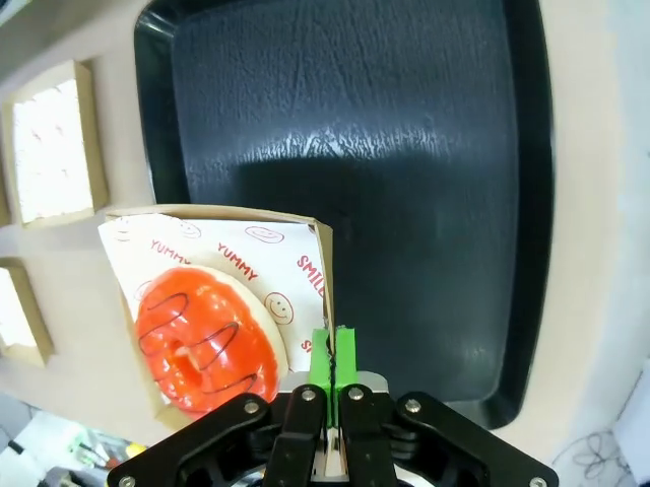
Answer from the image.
Distance between the tray at (406, 152) and the box at (296, 255) please
Use centimeters. Round it.
14
Is the box at (296, 255) at a shallower depth than the tray at (406, 152)?
yes
Range to the surface at (206, 323)? Use centimeters. Round it.
13
Say how far the red donut at (204, 340) is from the surface at (417, 108). Use centimeters. Round it.
20
Depth order question: does the surface at (417, 108) come after the surface at (198, 327) going away from the camera?
yes
Please compute the straight-line distance between the surface at (283, 301) and the surface at (19, 274). Use centimeters. Round it.
42
Okay, how far behind the surface at (283, 301) does the surface at (104, 66) sit? Use centimeters. Round it.
11
